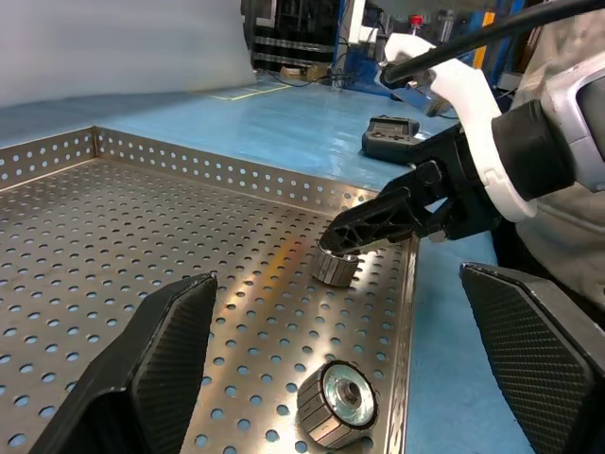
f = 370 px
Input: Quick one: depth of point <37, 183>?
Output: roughly 36.7 centimeters
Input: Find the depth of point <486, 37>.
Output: roughly 14.7 centimeters
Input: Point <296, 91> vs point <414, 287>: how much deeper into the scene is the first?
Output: roughly 81.1 centimeters
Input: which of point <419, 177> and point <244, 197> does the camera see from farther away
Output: point <244, 197>
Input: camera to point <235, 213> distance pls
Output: roughly 36.5 centimeters
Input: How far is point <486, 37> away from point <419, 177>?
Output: roughly 7.5 centimeters
